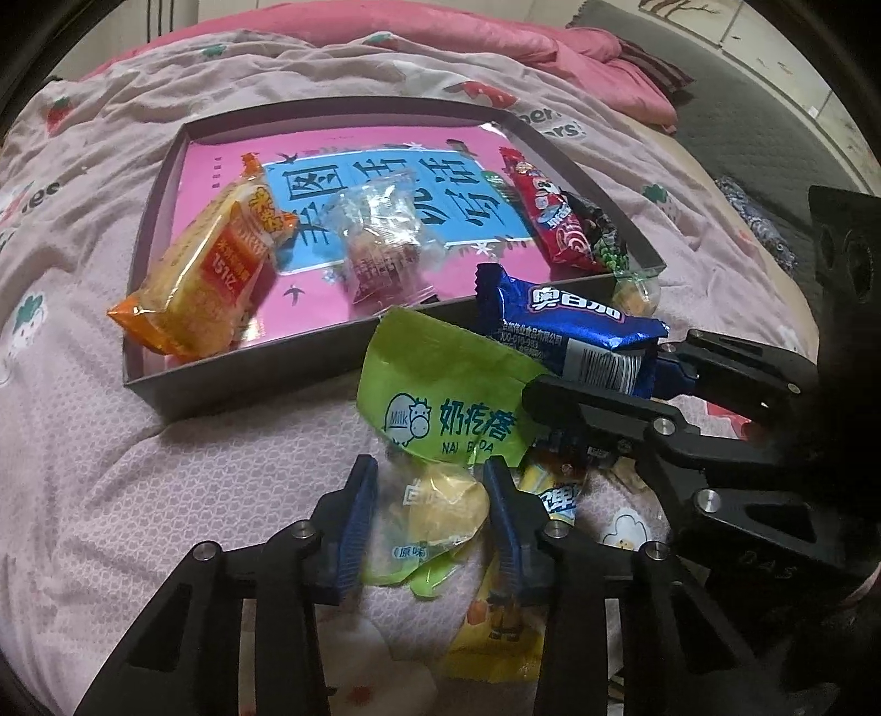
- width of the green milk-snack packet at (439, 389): 39 millimeters
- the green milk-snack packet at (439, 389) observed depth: 96 millimeters
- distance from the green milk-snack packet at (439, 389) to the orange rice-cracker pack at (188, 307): 88 millimeters
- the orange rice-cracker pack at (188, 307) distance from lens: 91 millimeters
